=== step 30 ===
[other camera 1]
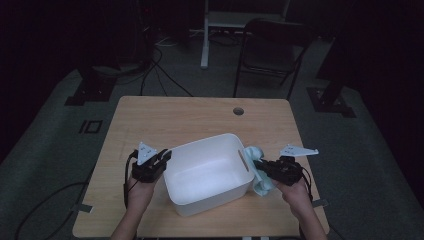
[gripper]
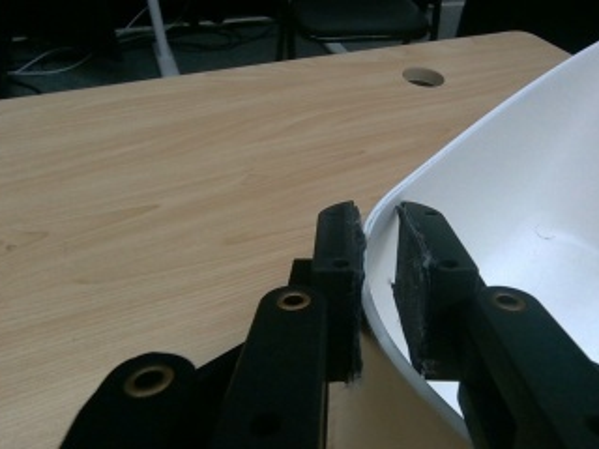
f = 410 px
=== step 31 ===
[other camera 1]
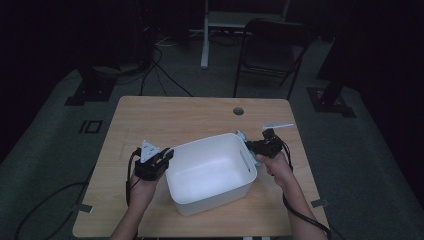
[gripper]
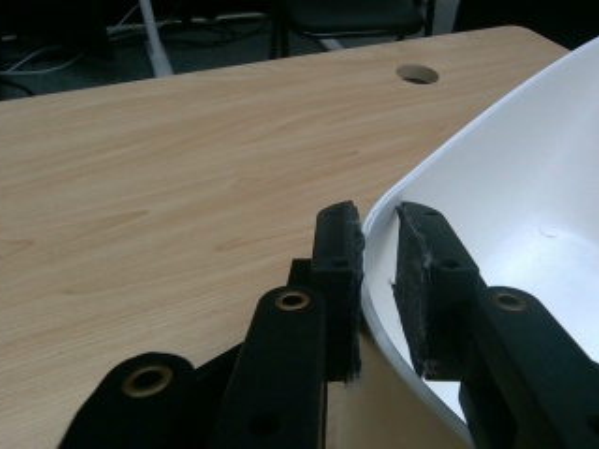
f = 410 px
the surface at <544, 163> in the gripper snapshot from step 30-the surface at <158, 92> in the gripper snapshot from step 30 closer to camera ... The surface at <544, 163> in the gripper snapshot from step 30
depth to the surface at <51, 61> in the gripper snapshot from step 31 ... 176.8 centimetres
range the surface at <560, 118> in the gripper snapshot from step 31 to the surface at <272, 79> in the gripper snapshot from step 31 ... 30.4 centimetres
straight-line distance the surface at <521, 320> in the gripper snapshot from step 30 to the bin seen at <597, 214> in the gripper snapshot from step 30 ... 24.4 centimetres
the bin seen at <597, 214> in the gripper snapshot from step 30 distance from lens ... 24.6 centimetres
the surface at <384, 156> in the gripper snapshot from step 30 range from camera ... 35.8 centimetres
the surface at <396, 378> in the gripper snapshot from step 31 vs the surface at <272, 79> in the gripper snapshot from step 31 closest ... The surface at <396, 378> in the gripper snapshot from step 31
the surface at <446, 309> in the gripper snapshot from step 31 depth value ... 7.6 centimetres
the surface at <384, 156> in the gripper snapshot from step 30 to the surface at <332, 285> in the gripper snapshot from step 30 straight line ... 29.7 centimetres
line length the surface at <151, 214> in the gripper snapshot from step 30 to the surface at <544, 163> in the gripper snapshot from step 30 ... 26.6 centimetres
